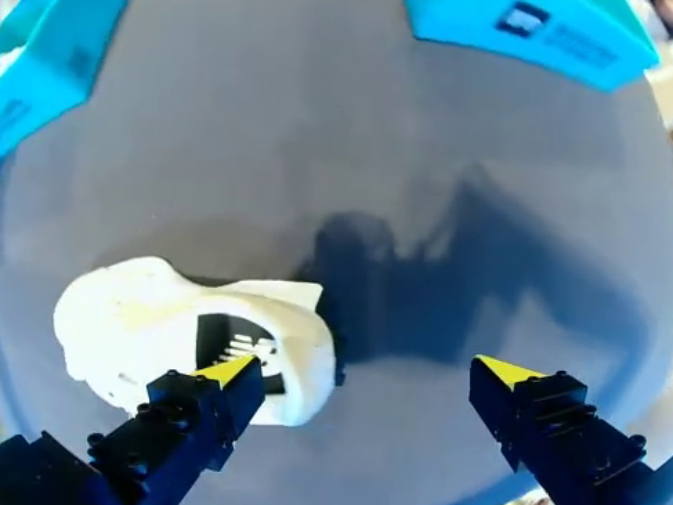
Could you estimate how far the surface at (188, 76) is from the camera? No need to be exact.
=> 24 centimeters
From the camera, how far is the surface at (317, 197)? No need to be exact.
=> 25 centimeters
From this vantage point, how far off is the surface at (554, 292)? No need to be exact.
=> 26 centimeters
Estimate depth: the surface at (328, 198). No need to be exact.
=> 25 centimeters
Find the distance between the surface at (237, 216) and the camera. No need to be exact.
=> 24 centimeters
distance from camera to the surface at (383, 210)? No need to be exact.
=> 25 centimeters
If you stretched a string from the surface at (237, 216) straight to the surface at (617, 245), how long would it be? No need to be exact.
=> 48 centimeters
